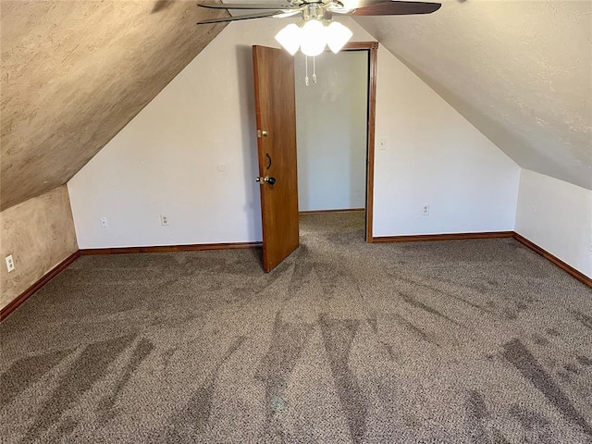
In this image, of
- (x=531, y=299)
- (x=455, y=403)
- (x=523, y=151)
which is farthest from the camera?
(x=523, y=151)

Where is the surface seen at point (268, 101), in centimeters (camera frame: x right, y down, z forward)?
(-22, -99, 344)

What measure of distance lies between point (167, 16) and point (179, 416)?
2.17 metres

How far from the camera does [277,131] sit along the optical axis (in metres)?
3.62

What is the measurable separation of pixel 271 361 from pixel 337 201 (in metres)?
3.30

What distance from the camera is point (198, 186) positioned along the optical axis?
408 centimetres

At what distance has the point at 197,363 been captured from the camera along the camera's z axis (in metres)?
2.41

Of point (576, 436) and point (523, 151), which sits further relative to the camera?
point (523, 151)

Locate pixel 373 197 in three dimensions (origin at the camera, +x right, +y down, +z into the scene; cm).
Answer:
(78, -25, 421)

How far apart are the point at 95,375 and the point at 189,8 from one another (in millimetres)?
2204

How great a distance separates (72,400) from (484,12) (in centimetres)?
280

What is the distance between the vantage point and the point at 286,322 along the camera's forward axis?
2830 millimetres

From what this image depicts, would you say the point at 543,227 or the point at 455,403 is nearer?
the point at 455,403

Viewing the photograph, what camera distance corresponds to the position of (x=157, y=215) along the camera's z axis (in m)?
4.15

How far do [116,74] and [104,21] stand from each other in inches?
29.6

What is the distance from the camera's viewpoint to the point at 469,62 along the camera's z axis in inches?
106

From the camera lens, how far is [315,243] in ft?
14.2

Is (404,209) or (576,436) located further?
(404,209)

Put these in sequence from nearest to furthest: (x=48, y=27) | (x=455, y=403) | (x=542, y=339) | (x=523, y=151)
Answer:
(x=48, y=27), (x=455, y=403), (x=542, y=339), (x=523, y=151)

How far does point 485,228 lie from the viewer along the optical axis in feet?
14.3

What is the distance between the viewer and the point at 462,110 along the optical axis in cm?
385

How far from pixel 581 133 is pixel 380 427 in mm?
1998

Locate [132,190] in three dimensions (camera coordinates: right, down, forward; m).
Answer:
(-1.57, -0.31, 4.05)
